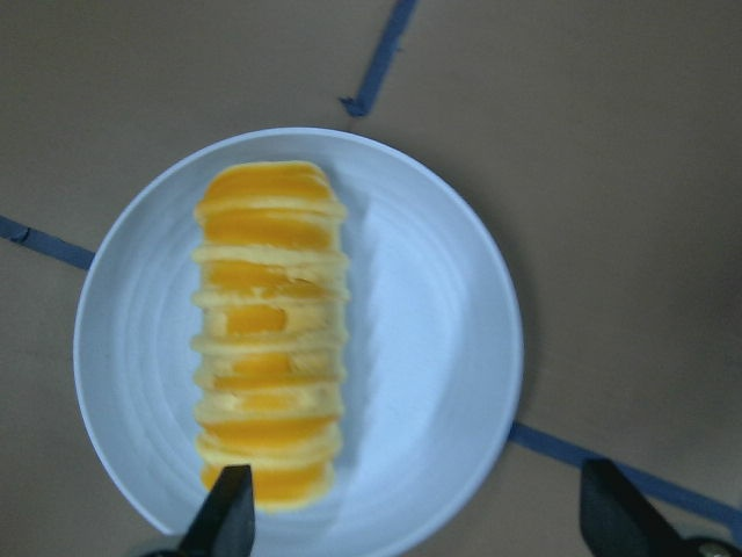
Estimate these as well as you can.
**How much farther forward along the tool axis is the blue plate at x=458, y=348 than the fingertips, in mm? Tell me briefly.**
About 92 mm.

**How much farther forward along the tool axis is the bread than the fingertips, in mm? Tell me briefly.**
About 58 mm.

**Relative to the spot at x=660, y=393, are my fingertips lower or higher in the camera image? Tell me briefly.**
In the camera image, the fingertips appear lower than the spot at x=660, y=393.

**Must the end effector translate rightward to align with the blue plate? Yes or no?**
Yes

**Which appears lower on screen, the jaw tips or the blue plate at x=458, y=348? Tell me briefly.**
In the photo, the jaw tips appear lower than the blue plate at x=458, y=348.

